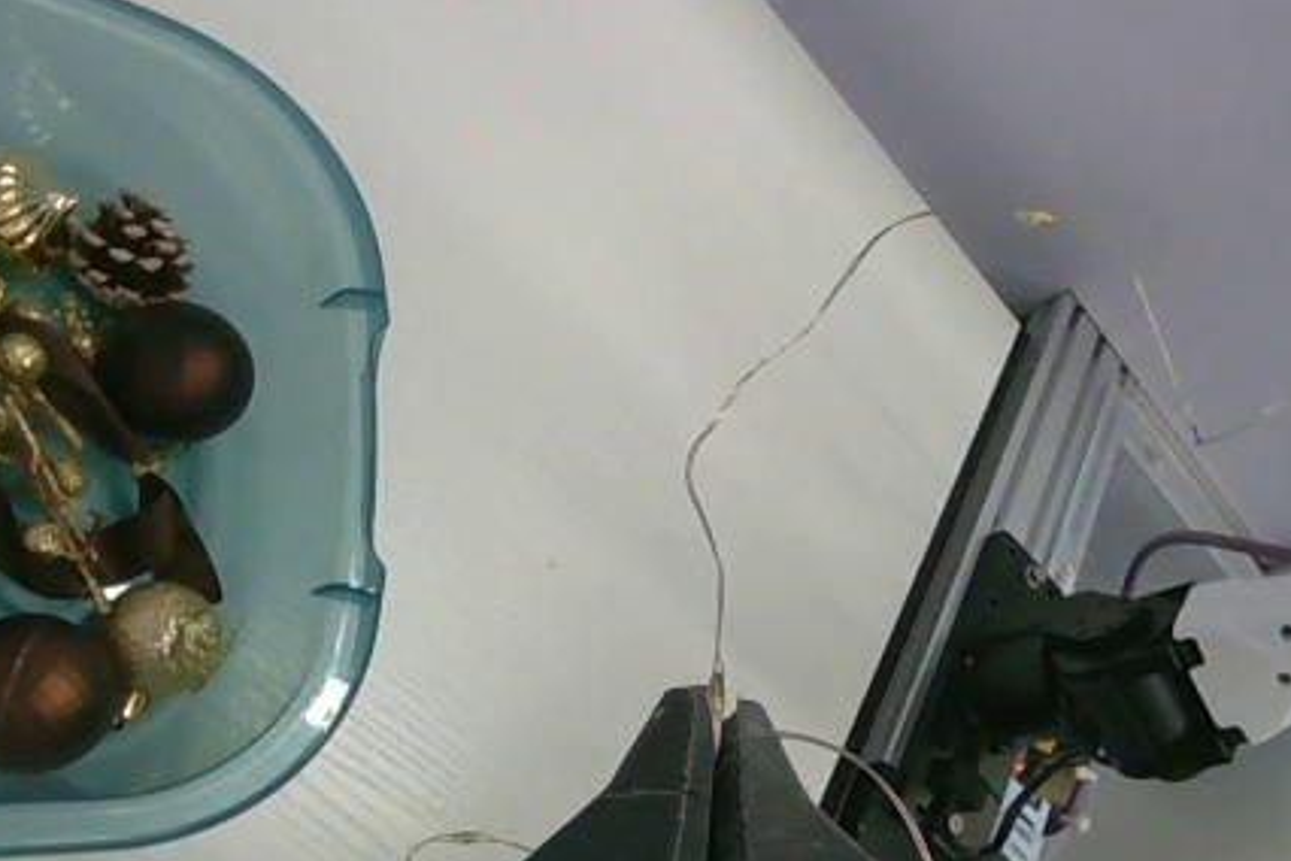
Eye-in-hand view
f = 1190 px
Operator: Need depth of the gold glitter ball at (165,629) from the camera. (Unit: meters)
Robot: 0.374 m
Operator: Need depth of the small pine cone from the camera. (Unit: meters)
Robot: 0.390 m
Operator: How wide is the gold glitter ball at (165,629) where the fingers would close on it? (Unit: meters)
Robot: 0.032 m
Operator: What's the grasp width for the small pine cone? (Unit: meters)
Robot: 0.035 m
